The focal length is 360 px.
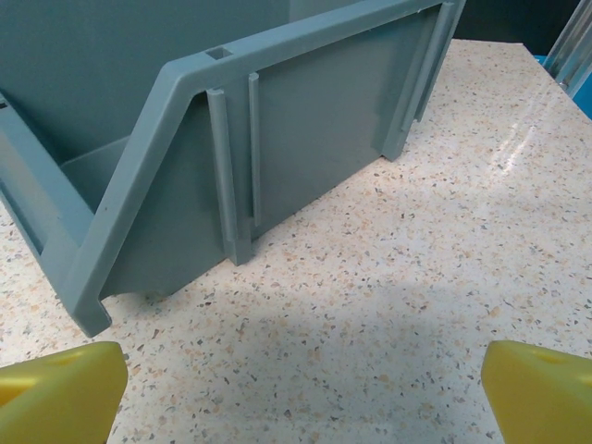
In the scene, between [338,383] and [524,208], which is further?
[524,208]

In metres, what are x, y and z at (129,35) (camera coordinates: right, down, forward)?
(-0.102, -0.116, 0.218)

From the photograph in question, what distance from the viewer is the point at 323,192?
0.773ft

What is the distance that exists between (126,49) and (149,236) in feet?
0.482

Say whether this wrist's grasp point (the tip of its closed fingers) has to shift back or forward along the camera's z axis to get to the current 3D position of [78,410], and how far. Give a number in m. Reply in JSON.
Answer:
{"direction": "back", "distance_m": 0.018}

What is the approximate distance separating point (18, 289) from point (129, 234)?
0.097 meters

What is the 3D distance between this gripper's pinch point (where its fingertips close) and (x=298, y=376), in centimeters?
7.9

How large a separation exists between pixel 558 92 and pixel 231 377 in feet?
1.308

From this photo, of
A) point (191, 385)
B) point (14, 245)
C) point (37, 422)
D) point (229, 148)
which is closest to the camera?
point (37, 422)

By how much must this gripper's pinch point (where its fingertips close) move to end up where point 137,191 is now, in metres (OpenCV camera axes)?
(-0.053, -0.045, 0.023)

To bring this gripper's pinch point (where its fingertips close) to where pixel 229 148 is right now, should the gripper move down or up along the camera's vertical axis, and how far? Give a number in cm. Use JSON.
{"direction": "up", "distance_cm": 6.3}

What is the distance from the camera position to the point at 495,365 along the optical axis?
0.088 m

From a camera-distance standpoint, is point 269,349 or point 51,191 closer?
point 51,191

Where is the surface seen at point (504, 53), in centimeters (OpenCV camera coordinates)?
(23.4, -19.5, 40.4)

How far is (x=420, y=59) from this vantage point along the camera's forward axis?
0.668ft

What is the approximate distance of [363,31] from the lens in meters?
0.154

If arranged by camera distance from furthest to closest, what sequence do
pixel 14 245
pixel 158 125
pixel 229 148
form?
pixel 14 245, pixel 229 148, pixel 158 125

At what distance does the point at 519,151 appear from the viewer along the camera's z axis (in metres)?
0.287

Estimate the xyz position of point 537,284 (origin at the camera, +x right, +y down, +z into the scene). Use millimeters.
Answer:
(138, 34, 205)

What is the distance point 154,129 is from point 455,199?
8.06 inches

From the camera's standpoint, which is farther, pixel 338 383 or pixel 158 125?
pixel 338 383

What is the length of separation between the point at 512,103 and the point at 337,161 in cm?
22.5

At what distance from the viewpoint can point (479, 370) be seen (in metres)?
0.171

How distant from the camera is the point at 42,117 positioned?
0.213 meters

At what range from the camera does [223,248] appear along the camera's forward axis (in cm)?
19.2

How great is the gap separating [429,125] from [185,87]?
0.247 meters

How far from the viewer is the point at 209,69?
10.7cm
